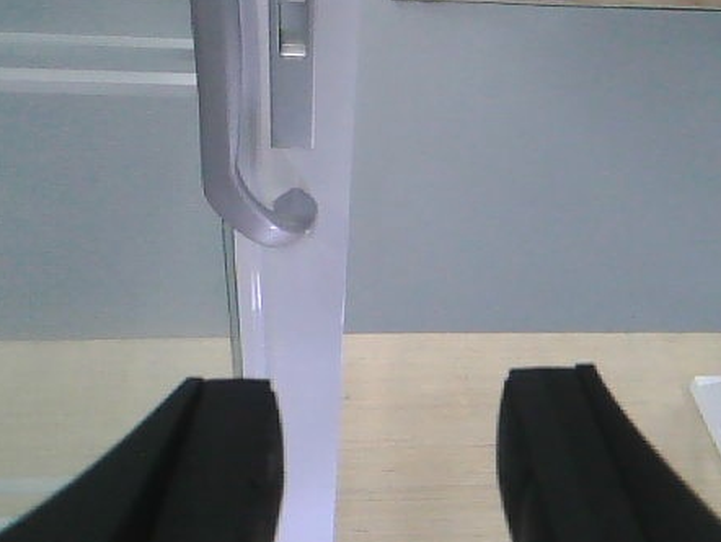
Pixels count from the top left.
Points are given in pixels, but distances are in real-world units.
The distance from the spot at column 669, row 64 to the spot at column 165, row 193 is 2.256m.
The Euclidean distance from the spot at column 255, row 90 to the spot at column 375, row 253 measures 1.234m.
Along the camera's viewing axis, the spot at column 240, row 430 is 0.102m out.
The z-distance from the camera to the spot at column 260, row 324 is 0.613m.
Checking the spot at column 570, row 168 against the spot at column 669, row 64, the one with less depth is the spot at column 570, row 168.
